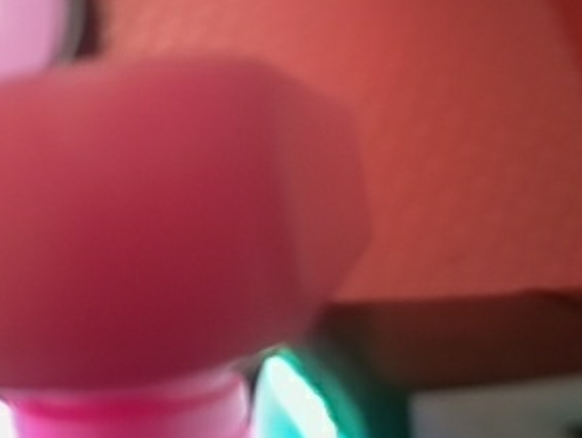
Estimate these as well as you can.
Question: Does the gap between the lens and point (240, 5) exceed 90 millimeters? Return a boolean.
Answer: True

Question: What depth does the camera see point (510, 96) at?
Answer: About 233 millimeters.

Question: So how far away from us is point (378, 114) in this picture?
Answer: About 227 millimeters.

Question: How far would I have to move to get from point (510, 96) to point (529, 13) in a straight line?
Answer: About 28 millimeters.

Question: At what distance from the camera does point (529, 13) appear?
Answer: About 232 millimeters.

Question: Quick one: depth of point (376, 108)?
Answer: About 227 millimeters.

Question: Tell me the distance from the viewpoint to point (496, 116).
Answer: About 233 millimeters.

